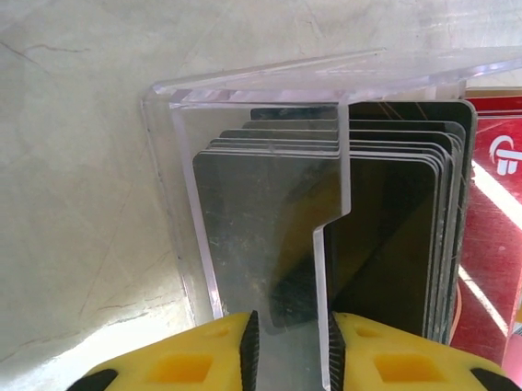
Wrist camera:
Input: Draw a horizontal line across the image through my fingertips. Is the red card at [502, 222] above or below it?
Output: In the image, the red card at [502, 222] is above the fingertips.
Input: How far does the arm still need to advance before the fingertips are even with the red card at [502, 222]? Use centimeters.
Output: 1.6cm more.
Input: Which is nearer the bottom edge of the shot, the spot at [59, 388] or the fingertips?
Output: The spot at [59, 388] is closer to the bottom edge than the fingertips.
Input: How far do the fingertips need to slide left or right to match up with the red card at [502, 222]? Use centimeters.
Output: Should be 5.7cm right.
